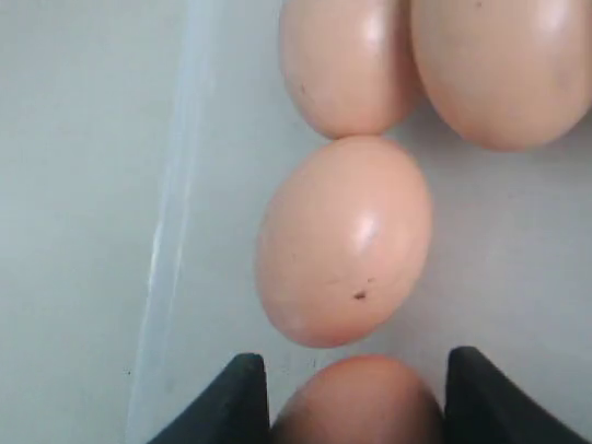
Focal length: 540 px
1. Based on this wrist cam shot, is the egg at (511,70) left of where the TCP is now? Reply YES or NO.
NO
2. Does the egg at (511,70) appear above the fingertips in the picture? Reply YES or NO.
YES
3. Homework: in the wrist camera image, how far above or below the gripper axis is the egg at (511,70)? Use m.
0.069 up
